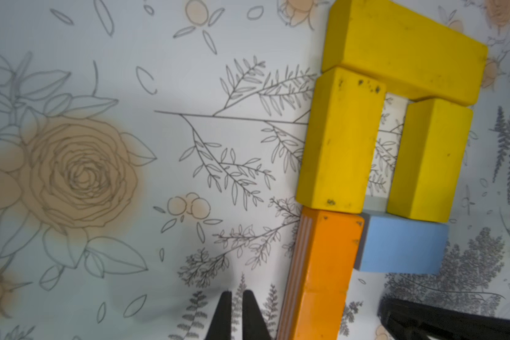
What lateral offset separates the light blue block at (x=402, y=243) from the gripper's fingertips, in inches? I'd say 4 in to the right.
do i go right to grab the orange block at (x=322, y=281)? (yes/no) yes
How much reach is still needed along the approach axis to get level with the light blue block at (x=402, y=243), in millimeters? 23 mm or so.
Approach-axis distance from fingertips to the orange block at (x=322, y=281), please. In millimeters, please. 7 mm.
